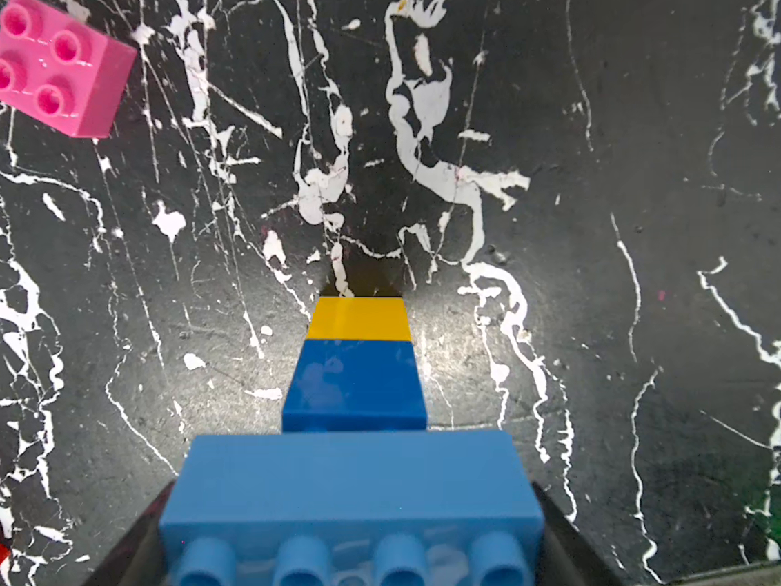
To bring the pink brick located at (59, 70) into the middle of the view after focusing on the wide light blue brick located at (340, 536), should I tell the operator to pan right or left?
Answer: Left.
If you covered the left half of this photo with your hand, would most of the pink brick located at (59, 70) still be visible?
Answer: No.
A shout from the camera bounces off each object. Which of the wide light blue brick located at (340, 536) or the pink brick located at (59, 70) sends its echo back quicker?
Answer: The wide light blue brick.
